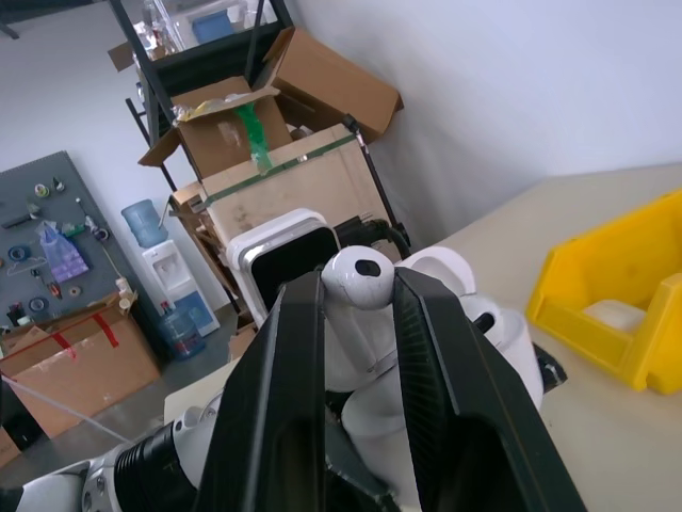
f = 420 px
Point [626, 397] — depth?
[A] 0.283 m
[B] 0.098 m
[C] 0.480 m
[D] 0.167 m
[A] 0.283 m

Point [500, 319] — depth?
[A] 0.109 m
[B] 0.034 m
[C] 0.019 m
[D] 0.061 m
[A] 0.109 m

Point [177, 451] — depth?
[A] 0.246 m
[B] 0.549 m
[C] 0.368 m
[A] 0.246 m

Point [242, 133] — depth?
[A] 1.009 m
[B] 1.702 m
[A] 1.009 m

